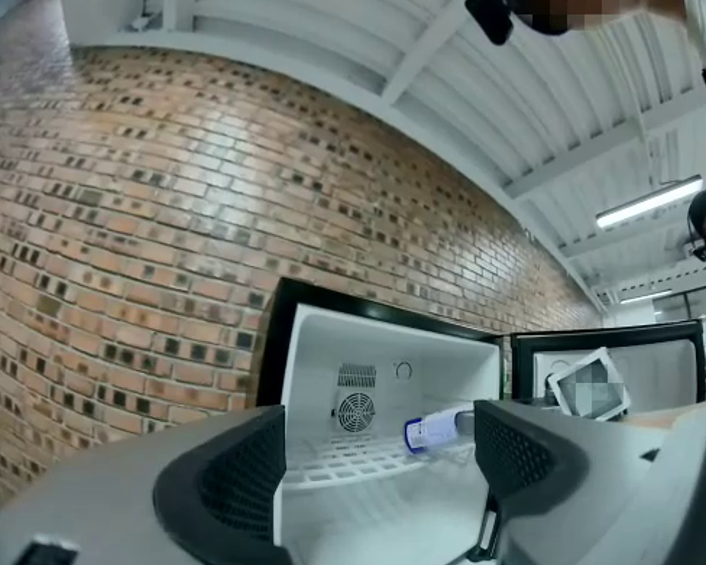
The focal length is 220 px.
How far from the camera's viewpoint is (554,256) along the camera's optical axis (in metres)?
2.098

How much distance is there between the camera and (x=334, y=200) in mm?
877

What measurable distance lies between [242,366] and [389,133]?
54.67 inches

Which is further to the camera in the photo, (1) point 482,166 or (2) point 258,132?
(1) point 482,166

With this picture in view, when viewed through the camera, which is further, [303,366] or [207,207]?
[207,207]

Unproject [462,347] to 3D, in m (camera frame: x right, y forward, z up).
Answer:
(0.194, 0.350, -0.116)

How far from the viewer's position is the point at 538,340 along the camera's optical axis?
30.0 cm

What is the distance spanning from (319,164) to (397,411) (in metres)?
0.955

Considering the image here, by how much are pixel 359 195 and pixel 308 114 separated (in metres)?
0.516

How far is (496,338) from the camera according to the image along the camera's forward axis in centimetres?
36.5

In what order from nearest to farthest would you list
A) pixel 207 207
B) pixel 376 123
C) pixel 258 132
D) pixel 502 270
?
pixel 207 207, pixel 258 132, pixel 376 123, pixel 502 270

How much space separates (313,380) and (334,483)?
0.667 feet

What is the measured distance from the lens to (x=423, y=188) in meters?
1.160

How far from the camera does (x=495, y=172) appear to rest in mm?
1853

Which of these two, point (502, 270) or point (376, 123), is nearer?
point (376, 123)

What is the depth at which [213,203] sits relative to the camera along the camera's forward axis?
67.3cm

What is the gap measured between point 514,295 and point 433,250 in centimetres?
85.9

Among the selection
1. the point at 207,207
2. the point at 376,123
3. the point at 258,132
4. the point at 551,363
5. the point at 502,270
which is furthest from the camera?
the point at 502,270

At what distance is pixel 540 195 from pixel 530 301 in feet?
4.438

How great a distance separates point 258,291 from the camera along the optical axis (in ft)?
2.197

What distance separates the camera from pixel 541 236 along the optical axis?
1952mm

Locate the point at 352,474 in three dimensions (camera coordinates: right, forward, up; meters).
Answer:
(-0.008, 0.229, -0.252)

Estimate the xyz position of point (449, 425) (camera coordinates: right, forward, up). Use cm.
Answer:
(11.4, 22.0, -17.6)
